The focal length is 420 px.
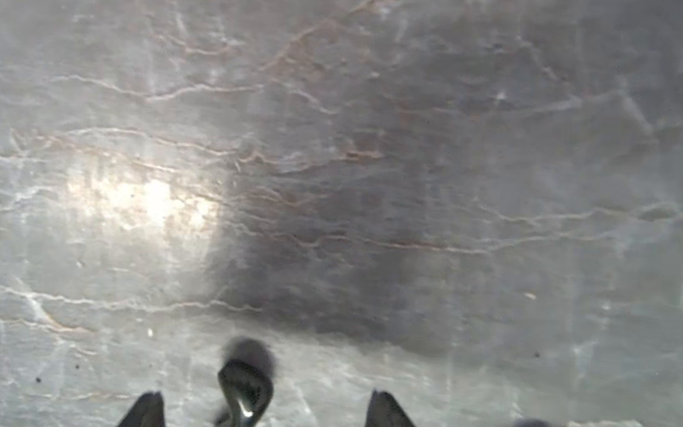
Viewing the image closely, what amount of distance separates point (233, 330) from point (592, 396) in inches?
3.99

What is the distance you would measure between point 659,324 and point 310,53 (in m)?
0.111

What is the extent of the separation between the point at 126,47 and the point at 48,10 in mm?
20

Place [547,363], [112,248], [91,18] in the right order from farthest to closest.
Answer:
[547,363] > [112,248] > [91,18]

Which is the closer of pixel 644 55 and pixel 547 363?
pixel 644 55

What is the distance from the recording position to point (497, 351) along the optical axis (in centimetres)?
13.0

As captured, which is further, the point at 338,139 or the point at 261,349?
the point at 261,349

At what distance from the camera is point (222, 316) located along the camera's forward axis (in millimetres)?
120

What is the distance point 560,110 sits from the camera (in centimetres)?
10.7

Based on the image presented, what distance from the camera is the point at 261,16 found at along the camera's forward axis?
0.093m

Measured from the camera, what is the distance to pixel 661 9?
3.96 inches

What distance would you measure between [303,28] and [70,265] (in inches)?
3.51

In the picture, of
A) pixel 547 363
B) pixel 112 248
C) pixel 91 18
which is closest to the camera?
pixel 91 18

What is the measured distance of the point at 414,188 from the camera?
0.111 m

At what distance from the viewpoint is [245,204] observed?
4.28 inches

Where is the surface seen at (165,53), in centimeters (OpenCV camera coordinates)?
(-4.2, -3.6, 9.3)

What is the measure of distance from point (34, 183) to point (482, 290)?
0.405 ft

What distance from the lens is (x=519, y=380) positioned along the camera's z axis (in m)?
0.133

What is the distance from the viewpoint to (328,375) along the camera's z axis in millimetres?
130

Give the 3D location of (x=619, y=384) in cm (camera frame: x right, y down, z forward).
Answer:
(7.3, 4.3, 13.6)

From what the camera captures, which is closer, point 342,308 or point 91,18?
point 91,18

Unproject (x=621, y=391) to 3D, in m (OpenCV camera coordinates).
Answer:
(0.074, 0.045, 0.137)

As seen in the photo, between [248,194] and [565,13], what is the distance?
0.080 metres
